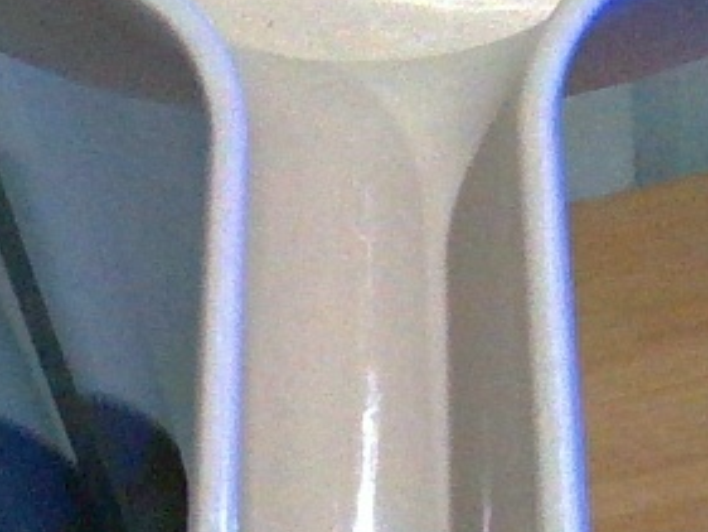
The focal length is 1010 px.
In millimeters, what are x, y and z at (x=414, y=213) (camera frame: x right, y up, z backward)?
(6, 5, -103)

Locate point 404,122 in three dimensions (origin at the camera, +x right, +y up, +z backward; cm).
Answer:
(0.5, 1.5, -10.9)

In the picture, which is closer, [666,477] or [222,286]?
[222,286]

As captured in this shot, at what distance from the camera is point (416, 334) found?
97 millimetres

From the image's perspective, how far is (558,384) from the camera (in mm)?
72

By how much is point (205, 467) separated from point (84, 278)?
2.156 feet

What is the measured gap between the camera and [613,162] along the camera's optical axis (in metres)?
0.818

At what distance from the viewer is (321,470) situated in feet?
0.290

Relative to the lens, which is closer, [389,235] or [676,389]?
[389,235]

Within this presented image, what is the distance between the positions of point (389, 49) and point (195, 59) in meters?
0.075

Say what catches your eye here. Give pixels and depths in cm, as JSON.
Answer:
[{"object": "beige dustpan", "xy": [379, 392], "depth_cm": 9.4}]

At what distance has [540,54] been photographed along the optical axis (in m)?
0.082

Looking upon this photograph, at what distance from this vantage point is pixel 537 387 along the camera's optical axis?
7.3 centimetres

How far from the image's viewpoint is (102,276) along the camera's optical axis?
0.710m

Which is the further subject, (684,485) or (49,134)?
(49,134)

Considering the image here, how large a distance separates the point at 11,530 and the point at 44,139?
0.352m

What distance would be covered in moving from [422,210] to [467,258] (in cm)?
1.2

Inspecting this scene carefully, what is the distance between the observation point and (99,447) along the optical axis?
2.544 feet
